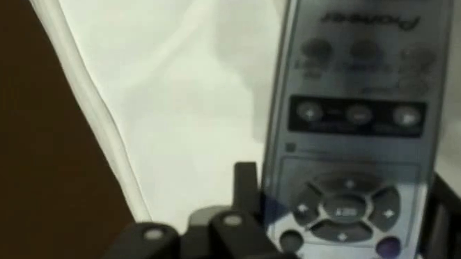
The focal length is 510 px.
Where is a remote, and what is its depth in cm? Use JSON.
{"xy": [362, 60], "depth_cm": 13.1}
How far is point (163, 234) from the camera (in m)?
0.117
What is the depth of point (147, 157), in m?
0.234
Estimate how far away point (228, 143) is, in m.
0.211
